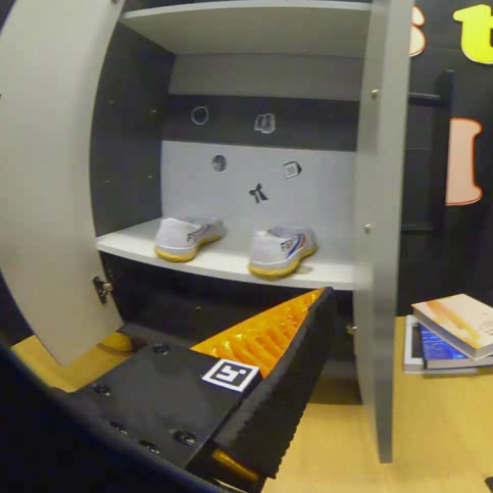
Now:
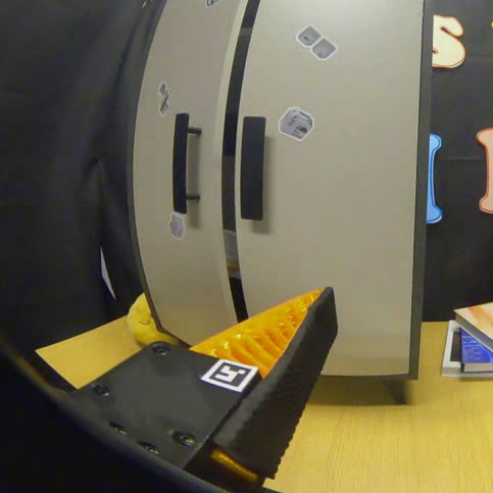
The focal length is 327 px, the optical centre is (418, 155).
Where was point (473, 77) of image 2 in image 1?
[431, 66]
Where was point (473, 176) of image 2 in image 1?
[424, 167]
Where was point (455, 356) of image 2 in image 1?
[417, 353]
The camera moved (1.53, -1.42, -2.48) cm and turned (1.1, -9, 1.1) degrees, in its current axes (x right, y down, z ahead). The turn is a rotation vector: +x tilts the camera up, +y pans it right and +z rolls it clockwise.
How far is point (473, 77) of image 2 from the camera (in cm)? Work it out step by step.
Same point in image 1: (431, 66)
Lens distortion: too large to triangulate
Depth by eye ≈ 108.2 cm
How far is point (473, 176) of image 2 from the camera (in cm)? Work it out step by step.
Same point in image 1: (424, 167)
Lens distortion: small
With the camera's turn undone = (424, 167) rotated by (-1.1, 9, -1.1) degrees = (476, 173)
Parallax in x = 476 - 473 = 3 px, too small to triangulate
Depth by eye ≈ 105.6 cm
